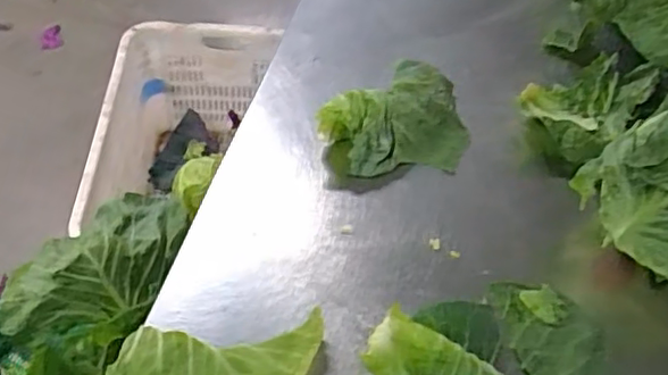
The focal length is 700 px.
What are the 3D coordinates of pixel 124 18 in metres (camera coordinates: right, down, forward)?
(-0.602, -0.485, 2.014)

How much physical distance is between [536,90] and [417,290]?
0.802ft

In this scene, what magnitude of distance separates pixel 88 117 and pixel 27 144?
16.9 cm

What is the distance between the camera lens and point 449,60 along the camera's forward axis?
740 millimetres

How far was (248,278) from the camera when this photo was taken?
1.753 feet

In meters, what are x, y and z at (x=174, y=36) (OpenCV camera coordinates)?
(-0.349, -0.329, 1.532)

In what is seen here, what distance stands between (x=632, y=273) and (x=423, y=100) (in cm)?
23.2

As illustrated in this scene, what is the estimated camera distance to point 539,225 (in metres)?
0.600

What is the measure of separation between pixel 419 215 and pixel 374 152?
66 millimetres

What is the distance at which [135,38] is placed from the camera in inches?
59.09

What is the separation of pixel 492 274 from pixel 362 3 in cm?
35.8

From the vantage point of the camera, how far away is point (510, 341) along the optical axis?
1.684 feet

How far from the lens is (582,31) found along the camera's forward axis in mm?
726

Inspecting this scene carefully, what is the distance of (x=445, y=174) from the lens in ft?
2.032

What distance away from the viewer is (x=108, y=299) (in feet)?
2.169

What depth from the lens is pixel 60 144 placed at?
1725 millimetres

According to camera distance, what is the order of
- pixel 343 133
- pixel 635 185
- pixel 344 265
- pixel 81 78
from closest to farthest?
pixel 635 185 < pixel 344 265 < pixel 343 133 < pixel 81 78

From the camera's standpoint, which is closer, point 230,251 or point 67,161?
point 230,251

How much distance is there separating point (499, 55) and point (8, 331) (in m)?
0.551

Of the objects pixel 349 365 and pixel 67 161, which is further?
pixel 67 161

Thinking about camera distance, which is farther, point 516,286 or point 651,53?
point 651,53

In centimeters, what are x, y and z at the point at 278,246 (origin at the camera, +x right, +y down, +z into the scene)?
(-4.3, 4.6, 55.3)

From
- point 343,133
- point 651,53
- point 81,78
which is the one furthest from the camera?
point 81,78
